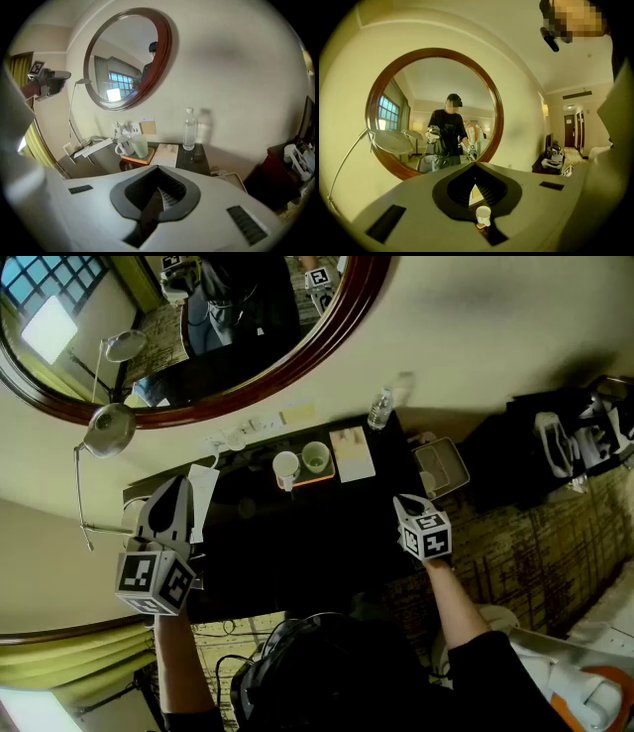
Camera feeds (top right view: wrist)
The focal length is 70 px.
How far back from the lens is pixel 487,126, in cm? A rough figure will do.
Around 47 centimeters.
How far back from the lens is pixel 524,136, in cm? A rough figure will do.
Around 76 centimeters.
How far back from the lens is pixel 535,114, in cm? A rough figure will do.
Around 107 centimeters.
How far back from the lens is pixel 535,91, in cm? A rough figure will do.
Around 127 centimeters.
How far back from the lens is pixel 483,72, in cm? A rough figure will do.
Around 46 centimeters.
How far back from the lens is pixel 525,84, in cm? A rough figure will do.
Around 94 centimeters.
